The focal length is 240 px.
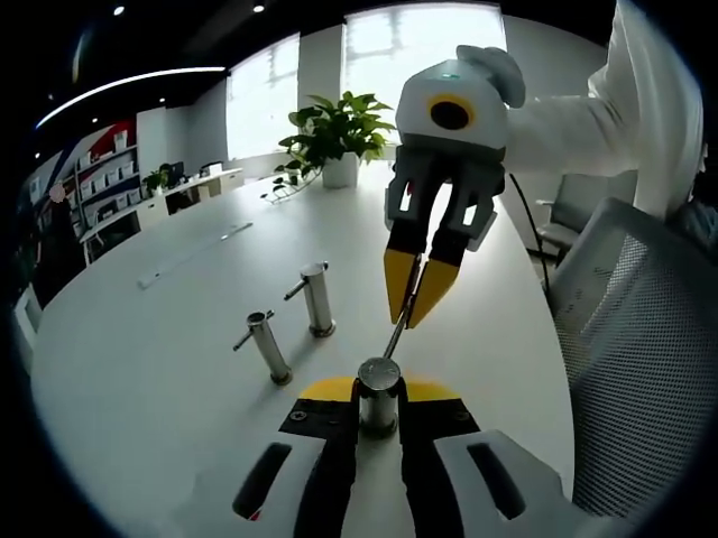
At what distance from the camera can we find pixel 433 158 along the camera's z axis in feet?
0.499

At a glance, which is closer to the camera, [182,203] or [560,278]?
[560,278]

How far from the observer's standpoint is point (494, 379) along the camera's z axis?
161mm

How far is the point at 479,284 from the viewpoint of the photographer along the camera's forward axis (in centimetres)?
28.1

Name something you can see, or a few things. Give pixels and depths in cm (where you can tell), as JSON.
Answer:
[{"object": "cotter pin", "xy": [398, 330]}, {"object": "clamped pin", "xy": [379, 392], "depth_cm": 10.0}]

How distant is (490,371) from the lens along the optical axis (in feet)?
0.554

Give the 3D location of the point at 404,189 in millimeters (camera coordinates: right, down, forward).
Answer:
(21, -60, 162)

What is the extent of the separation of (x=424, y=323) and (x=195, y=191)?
12.453ft

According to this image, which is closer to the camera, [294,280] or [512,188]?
[294,280]

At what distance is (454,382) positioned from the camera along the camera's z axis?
0.163 meters

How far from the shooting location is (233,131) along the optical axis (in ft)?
9.629

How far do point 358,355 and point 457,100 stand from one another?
19.6 cm

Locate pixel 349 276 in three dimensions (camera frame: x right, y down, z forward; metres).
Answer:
(-0.031, 0.003, 0.295)

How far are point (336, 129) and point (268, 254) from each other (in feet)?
1.854

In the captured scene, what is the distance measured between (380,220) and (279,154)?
3109 mm

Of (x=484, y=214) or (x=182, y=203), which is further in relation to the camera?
(x=182, y=203)

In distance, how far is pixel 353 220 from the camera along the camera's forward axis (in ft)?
1.569

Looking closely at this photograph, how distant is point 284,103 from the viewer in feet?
8.032
